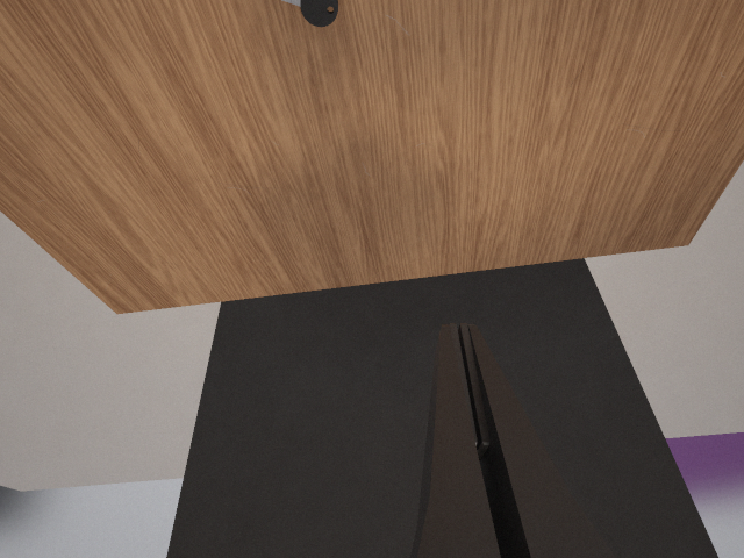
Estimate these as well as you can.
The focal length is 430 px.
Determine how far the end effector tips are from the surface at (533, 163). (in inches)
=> 10.8
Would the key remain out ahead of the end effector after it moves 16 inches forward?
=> No
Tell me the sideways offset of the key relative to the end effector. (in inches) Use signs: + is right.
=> -1.9
